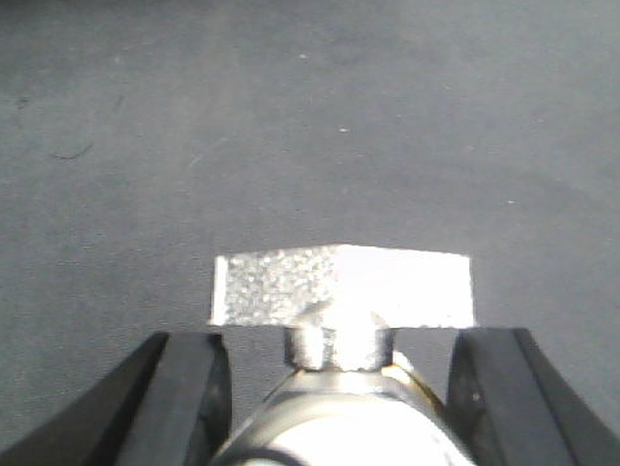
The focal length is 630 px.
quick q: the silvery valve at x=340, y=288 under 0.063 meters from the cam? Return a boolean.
False
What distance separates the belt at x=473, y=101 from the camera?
0.64 meters.
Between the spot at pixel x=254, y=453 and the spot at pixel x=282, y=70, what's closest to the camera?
The spot at pixel x=254, y=453.
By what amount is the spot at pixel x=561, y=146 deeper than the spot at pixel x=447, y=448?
0.51 meters.
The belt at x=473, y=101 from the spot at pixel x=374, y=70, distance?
0.11 meters.
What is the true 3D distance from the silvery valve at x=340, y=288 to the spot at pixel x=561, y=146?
0.56 meters.
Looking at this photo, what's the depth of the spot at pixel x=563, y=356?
0.49 meters.
